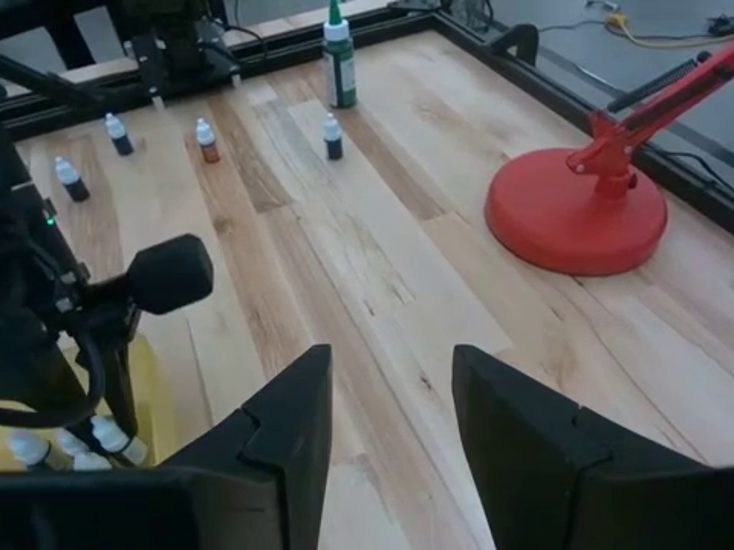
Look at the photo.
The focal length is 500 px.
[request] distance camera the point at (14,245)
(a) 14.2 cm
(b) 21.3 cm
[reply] b
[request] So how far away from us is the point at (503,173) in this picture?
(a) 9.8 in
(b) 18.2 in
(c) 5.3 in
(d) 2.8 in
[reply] b
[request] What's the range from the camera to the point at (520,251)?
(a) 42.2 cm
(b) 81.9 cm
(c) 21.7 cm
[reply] a
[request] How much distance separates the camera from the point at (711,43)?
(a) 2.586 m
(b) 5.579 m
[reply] a
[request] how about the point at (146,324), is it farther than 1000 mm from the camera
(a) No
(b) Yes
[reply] a
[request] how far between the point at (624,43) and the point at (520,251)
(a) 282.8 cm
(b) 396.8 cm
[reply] a
